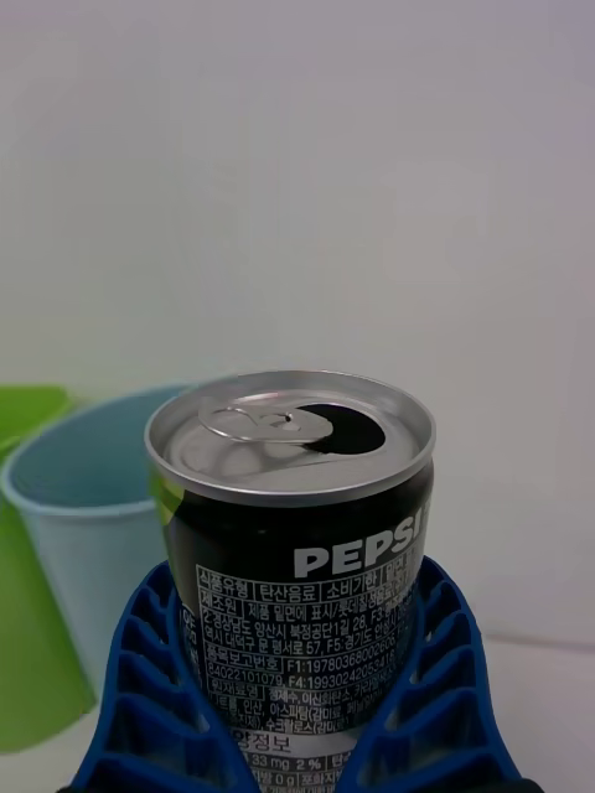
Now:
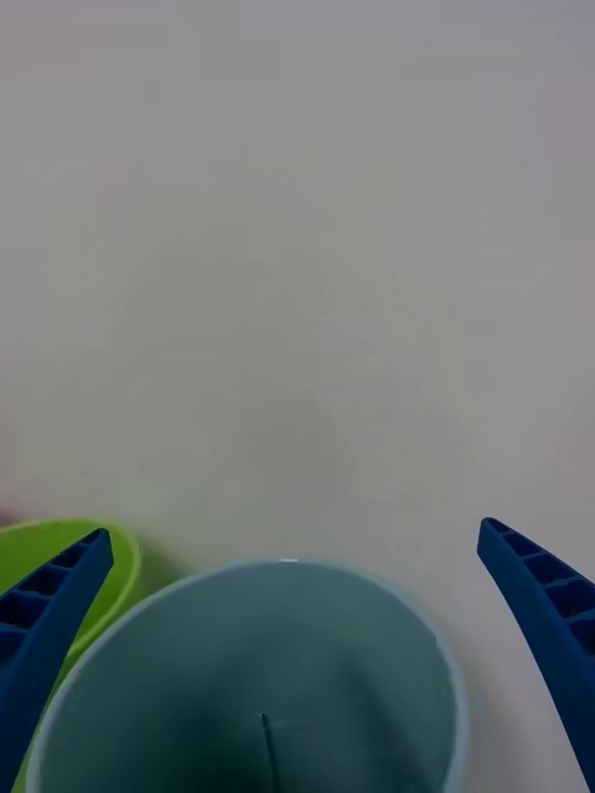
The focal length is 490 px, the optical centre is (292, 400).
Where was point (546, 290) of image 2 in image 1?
[356, 158]
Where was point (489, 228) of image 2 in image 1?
[316, 115]
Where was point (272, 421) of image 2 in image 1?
[173, 282]
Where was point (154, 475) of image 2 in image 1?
[80, 345]
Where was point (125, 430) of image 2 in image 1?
[53, 309]
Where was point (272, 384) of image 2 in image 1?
[171, 251]
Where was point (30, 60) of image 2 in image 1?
out of view
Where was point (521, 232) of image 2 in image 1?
[337, 116]
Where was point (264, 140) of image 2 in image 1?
[153, 52]
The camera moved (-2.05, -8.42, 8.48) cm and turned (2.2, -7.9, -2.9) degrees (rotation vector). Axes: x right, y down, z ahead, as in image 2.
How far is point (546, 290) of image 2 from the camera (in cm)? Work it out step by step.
Same point in image 1: (356, 158)
Lens distortion: small
Corrected for the turn = (356, 158) rotated by (-2.2, 7.9, 2.9) degrees = (437, 180)
Shift in y = 180 - 290 = -110 px
Pixels from centre = 180 - 400 = -220 px
Depth = (focal length * move down - pixels from centre * move ahead) / shift = (490 * (-8.42) - (-220) * 8.48) / (-110) = (-4125.8 - (-1865.6)) / (-110) = -2260.2 / (-110) = 20.5 cm
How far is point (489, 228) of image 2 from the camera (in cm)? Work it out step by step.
Same point in image 1: (316, 115)
Lens distortion: small
Corrected for the turn = (316, 115) rotated by (-2.2, 7.9, 2.9) degrees = (397, 138)
Shift in x = 397 - 489 = -92 px
Pixels from centre = 397 - 292 = 105 px
Depth = (focal length * move right - pixels from centre * move ahead) / shift = (490 * (-2.05) - 105 * 8.48) / (-92) = (-1004.5 - 890.4) / (-92) = -1894.9 / (-92) = 20.6 cm
